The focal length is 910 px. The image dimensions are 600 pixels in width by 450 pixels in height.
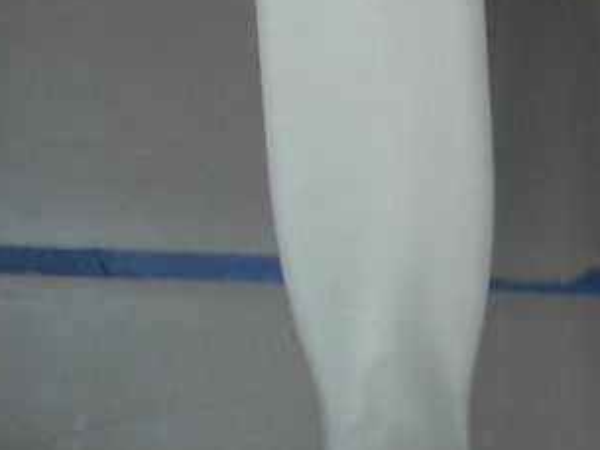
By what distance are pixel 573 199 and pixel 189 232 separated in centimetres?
13.6

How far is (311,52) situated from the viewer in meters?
0.16

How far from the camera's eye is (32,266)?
32.7 centimetres

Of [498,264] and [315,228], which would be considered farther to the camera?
[498,264]

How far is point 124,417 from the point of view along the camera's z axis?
335 millimetres

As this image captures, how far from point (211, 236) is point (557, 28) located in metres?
0.14

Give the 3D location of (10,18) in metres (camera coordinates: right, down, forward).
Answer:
(-0.098, -0.070, 0.315)

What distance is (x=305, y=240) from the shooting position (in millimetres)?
160

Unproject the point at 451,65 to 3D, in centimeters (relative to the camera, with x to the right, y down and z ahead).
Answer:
(2.6, -2.7, 15.6)

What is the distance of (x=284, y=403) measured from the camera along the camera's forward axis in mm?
332

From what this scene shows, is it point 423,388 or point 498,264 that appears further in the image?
point 498,264

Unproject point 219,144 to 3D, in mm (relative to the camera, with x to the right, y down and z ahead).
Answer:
(-28, -28, 320)

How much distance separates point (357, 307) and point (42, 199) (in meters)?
0.20

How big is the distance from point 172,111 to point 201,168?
0.02 m

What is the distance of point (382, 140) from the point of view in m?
0.15

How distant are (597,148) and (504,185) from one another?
1.36 inches

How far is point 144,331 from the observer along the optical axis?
330mm

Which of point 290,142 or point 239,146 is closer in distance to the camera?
point 290,142

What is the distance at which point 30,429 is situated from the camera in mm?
336

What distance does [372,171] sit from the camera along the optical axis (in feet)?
0.51
